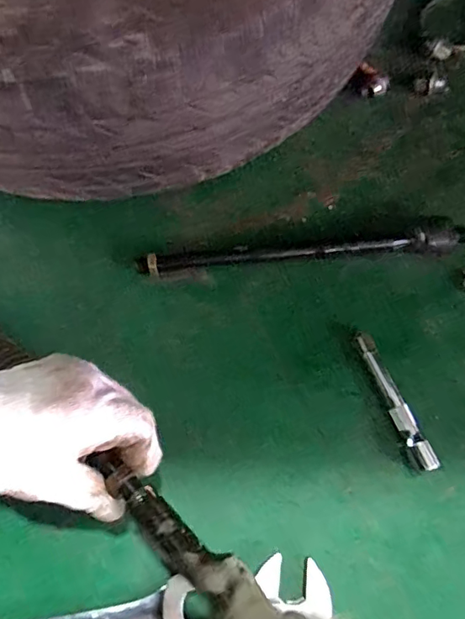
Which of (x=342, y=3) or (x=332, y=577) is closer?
(x=342, y=3)

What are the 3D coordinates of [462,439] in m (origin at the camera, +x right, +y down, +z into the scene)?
(0.196, 0.112, 0.467)

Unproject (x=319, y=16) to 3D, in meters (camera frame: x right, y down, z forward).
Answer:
(0.062, -0.207, 0.380)

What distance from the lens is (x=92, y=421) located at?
31.8 cm

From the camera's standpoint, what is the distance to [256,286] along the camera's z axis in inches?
19.76

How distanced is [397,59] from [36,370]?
0.46 metres

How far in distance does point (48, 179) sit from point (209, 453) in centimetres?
27.4

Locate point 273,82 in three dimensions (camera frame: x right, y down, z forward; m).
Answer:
(0.031, -0.171, 0.405)

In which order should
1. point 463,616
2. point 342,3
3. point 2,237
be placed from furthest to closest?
point 2,237, point 463,616, point 342,3

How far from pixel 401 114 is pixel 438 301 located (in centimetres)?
19.5

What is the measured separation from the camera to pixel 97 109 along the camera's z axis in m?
0.37

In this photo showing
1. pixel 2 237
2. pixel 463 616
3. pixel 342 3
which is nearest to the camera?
pixel 342 3

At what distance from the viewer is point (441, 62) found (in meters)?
0.55

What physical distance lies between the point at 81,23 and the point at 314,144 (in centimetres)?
26.7

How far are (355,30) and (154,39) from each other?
178 mm

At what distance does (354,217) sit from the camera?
515mm

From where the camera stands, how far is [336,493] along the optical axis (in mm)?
460

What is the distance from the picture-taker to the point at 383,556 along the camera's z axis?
1.460ft

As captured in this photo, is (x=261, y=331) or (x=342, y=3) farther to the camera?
(x=261, y=331)

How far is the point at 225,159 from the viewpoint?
0.47 m

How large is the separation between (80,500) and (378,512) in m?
0.25

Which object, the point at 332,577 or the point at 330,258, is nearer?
the point at 332,577

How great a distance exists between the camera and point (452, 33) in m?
0.56
